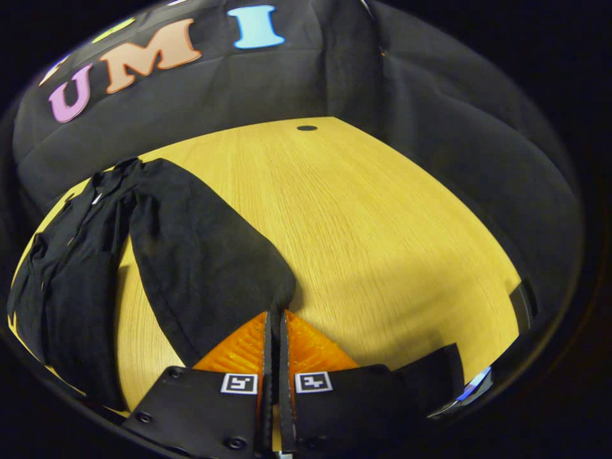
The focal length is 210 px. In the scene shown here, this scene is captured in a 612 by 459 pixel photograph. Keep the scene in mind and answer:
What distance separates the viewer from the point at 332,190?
0.280 metres

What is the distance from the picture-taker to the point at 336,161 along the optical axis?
0.352 meters

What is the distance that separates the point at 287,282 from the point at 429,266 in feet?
0.473

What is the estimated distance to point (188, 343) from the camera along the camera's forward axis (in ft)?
0.393

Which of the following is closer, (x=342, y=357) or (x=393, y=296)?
(x=342, y=357)

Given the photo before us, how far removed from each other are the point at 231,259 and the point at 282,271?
5.0 centimetres

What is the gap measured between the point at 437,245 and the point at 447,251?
0.015m

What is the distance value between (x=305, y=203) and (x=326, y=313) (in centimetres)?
15.3

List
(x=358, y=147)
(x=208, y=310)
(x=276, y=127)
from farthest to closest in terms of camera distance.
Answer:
(x=276, y=127)
(x=358, y=147)
(x=208, y=310)

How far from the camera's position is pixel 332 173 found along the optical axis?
31.9 cm

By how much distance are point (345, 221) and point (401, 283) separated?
0.319 feet

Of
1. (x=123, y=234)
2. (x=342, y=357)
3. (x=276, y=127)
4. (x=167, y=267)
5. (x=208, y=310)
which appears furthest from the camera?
(x=276, y=127)

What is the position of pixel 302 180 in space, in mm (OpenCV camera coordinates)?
(-3, -83, 302)

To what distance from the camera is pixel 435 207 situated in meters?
0.258

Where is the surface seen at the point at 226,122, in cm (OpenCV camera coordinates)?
(-25.3, -43.6, 61.0)

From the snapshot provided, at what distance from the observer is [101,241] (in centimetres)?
18.5

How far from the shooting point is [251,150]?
0.410 metres

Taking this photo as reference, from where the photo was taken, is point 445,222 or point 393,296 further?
point 445,222

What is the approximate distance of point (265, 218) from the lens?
237 mm

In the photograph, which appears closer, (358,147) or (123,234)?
(123,234)

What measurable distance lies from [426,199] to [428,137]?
0.534m

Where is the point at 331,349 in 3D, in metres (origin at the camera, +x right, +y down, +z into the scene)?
(0.016, 0.070, 0.094)

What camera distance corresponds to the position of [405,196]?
0.902ft
